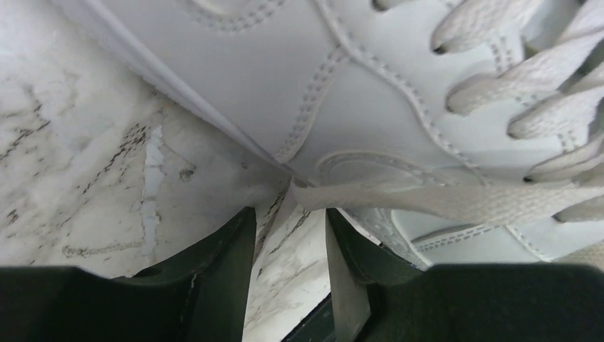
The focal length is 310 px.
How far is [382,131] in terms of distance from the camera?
0.246 feet

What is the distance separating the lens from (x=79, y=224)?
0.364 ft

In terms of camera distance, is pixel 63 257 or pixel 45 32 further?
pixel 63 257

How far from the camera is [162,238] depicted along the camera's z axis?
13.2cm

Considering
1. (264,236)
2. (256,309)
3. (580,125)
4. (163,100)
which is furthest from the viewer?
(256,309)

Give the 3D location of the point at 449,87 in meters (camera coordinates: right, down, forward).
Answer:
(0.030, -0.018, 0.063)

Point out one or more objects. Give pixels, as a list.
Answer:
- flat white lace (427, 201)

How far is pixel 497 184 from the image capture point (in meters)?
0.074

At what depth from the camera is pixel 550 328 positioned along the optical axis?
0.030 m

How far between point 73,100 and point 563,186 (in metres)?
0.135

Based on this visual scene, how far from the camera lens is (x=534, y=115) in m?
0.062

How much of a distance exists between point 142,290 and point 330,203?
0.063 metres

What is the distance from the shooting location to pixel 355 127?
7.7 cm

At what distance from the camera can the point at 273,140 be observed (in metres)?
0.091

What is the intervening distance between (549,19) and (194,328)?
0.094 metres

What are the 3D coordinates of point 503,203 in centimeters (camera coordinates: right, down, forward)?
(4.6, 0.7, 7.0)

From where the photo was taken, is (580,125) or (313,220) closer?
(580,125)

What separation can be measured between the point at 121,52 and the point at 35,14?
0.087ft
